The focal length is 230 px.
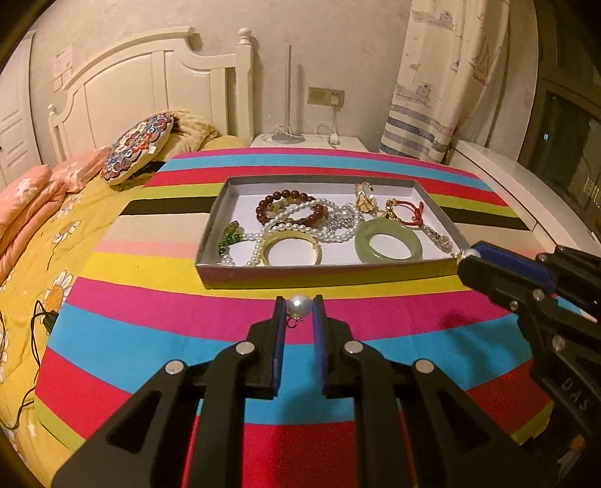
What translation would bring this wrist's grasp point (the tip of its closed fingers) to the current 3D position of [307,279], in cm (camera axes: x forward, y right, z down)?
(7.3, 0.6, -0.6)

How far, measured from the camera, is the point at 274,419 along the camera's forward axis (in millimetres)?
127

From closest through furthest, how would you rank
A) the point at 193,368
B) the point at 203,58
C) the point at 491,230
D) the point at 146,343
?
the point at 193,368, the point at 146,343, the point at 491,230, the point at 203,58

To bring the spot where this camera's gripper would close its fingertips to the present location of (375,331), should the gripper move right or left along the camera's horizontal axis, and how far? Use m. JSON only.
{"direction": "right", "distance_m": 0.064}

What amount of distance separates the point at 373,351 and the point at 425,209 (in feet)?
0.967

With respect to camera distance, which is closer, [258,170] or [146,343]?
[146,343]

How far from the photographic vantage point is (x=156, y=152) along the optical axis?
669 mm

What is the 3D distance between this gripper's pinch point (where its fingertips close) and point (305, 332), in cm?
6.0

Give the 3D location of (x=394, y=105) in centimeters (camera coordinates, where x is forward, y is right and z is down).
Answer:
(74.8, 37.7, -56.7)

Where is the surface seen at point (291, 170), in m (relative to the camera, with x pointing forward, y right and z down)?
(0.397, -0.015, -0.135)

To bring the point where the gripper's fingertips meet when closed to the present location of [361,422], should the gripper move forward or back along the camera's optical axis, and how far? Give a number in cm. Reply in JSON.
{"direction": "back", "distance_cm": 8.1}

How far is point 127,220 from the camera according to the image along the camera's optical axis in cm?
28.5

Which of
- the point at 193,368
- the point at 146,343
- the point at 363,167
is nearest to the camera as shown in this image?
the point at 193,368

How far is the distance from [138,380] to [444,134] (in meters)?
0.843

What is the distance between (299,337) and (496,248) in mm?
154

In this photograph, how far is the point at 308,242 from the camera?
25.4 centimetres

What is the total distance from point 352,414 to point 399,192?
1.031ft

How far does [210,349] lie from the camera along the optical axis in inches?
6.41

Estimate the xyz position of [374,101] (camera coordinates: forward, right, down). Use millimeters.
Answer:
(940, 369, -723)

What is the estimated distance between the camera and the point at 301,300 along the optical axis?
120 millimetres

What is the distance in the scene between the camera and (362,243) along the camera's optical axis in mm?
235

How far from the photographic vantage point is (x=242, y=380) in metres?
0.067

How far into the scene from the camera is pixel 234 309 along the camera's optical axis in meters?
0.193

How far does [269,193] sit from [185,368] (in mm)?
285

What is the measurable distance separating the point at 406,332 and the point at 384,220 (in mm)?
132

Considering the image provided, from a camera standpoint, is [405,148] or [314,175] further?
[405,148]
